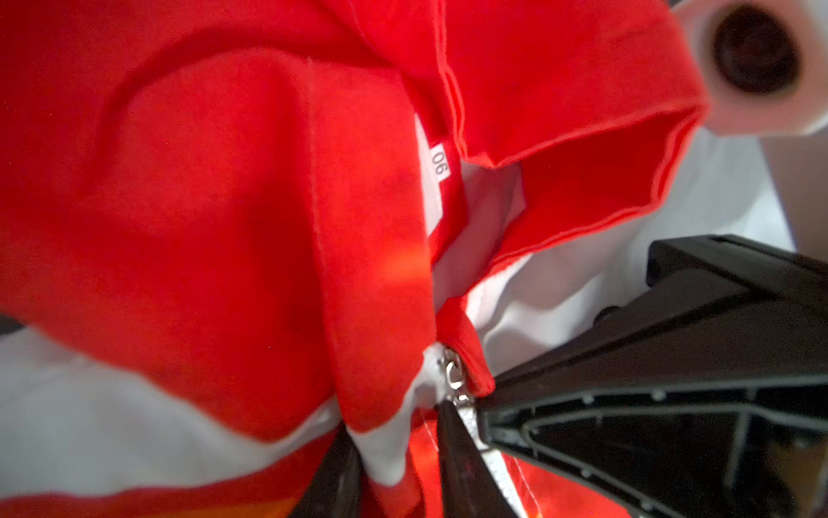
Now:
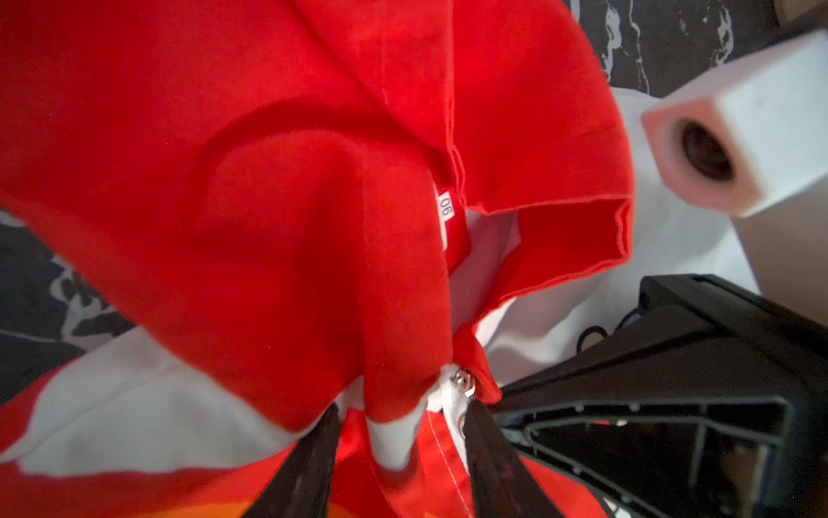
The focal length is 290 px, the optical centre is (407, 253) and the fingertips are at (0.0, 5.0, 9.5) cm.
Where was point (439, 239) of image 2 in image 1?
[418, 193]
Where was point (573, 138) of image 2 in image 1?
[608, 43]
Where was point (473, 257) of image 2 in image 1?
[470, 229]
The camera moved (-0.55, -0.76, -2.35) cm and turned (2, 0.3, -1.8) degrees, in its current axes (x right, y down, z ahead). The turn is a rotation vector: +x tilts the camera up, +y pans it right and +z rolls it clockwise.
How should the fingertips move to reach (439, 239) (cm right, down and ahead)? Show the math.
In image 1: (418, 193)
Lens distortion: small
Without the rotation = (418, 193) rotated by (-2, -0.3, 1.8) degrees = (418, 204)
Shift in y = 204 - 239 = -35 px
Pixels from centre = 204 - 253 = -49 px
Depth = (focal length × move down - pixels from centre × move ahead) / shift = (290 × (-0.76) - (-49) × (-2.35)) / (-35) = (-220.4 - 115.15) / (-35) = -335.55 / (-35) = 9.6 cm
Right of the camera = (x - centre x) × depth / focal length = (439 - 407) × 9.6 / 290 = 1.1 cm
Down from the camera = (y - centre y) × depth / focal length = (239 - 253) × 9.6 / 290 = -0.5 cm
From the fingertips = (right, down, depth) - fingertips = (1.1, -0.5, 9.6) - (0.0, 5.0, 9.5) = (1.1, -5.5, 0.1) cm
Between the fingers? no
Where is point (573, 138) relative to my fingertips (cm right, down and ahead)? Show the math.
In image 1: (608, 43)
Lens distortion: small
Without the rotation = (608, 43) rotated by (-2, -0.3, 1.8) degrees = (607, 65)
Shift in y = 65 - 138 = -73 px
Pixels from centre = 65 - 253 = -188 px
Depth = (focal length × move down - pixels from centre × move ahead) / shift = (290 × (-0.76) - (-188) × (-2.35)) / (-73) = (-220.4 - 441.8) / (-73) = -662.2 / (-73) = 9.1 cm
Right of the camera ≈ 5.2 cm
Down from the camera ≈ -3.4 cm
From the fingertips = (right, down, depth) - fingertips = (5.2, -3.4, 9.1) - (0.0, 5.0, 9.5) = (5.2, -8.4, -0.4) cm
Between the fingers? no
